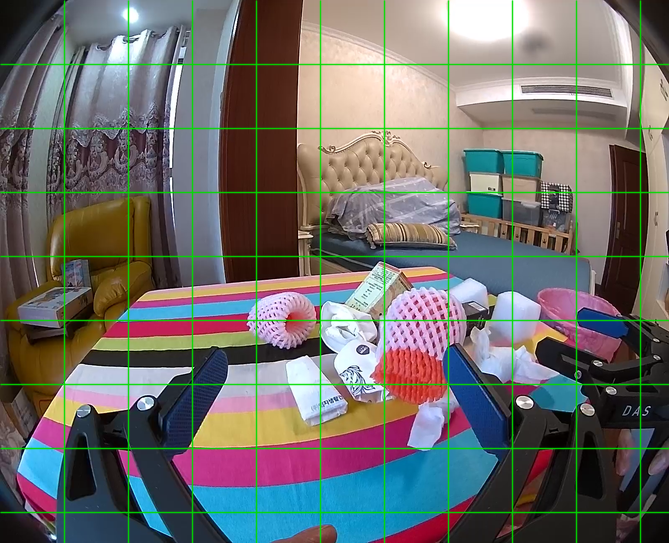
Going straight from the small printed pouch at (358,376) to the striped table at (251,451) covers 125 mm.
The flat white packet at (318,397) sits 228 mm from the camera.
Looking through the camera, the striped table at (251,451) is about 181 mm away.
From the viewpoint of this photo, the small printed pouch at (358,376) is 230 mm away.
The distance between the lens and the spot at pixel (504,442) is 54 mm.
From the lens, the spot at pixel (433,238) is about 1445 mm away.
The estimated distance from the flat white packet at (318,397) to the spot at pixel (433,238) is 1392 mm.
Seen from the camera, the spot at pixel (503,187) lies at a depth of 2771 mm.
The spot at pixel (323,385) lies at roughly 238 mm from the camera.
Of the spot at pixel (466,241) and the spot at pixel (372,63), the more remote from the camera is the spot at pixel (372,63).
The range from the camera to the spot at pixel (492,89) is 2414 mm.
